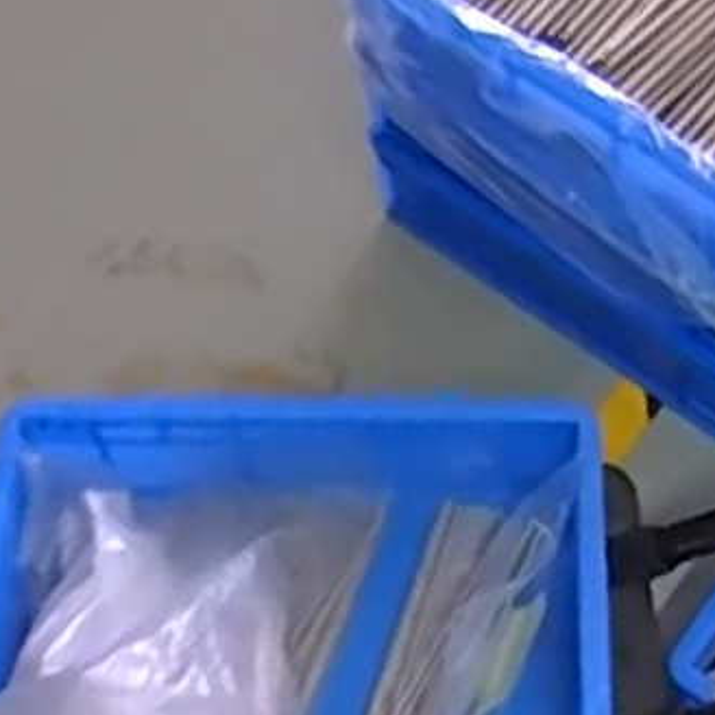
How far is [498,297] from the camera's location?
1267mm

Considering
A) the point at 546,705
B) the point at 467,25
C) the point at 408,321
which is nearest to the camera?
the point at 546,705

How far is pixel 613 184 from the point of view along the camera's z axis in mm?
1021

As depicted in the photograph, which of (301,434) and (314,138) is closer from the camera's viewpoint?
(301,434)

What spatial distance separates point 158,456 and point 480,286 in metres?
0.356

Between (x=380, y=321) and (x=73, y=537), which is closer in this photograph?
(x=73, y=537)

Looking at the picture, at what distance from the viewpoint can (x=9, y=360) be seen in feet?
4.214

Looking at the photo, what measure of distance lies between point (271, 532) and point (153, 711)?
0.225 meters

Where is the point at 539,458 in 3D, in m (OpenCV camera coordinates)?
(0.124, 0.069, 1.017)

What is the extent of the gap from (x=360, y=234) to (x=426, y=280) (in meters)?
0.069

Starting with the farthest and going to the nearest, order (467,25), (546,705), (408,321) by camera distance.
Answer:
(408,321)
(467,25)
(546,705)

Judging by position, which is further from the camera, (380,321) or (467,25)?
(380,321)

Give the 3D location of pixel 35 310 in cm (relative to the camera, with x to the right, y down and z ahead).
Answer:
(-26.7, -3.8, 130.0)

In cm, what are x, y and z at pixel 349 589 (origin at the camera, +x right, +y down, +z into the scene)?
(-0.5, 16.1, 104.0)

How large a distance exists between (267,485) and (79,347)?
0.311 meters

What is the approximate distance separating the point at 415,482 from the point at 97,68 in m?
0.879

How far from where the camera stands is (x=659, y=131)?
966 mm

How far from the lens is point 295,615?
3.372 feet

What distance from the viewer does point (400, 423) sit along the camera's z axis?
1029 mm

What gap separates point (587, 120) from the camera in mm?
1008

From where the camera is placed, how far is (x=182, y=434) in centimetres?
104.5

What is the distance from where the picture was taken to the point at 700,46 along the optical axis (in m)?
1.076

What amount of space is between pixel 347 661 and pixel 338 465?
13.5 centimetres
